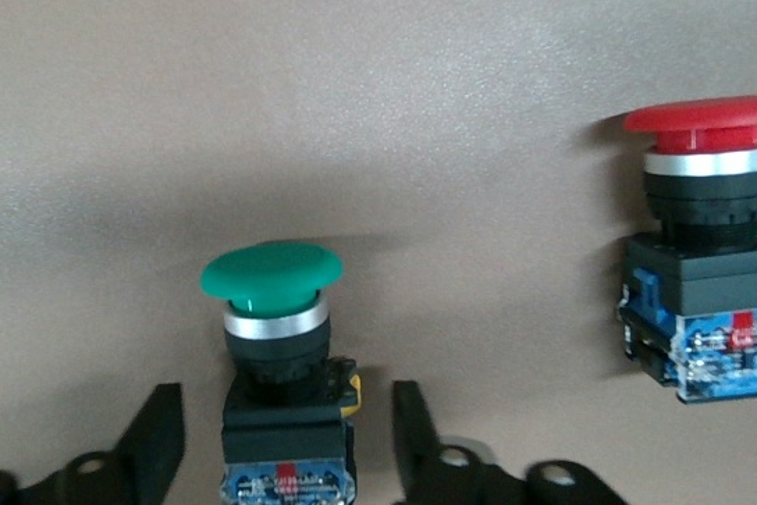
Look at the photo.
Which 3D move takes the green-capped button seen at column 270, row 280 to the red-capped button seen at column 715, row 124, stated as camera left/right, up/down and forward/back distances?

Right 10.9 cm, up 3.9 cm, back 0.7 cm

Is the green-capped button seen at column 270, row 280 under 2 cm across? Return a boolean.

False

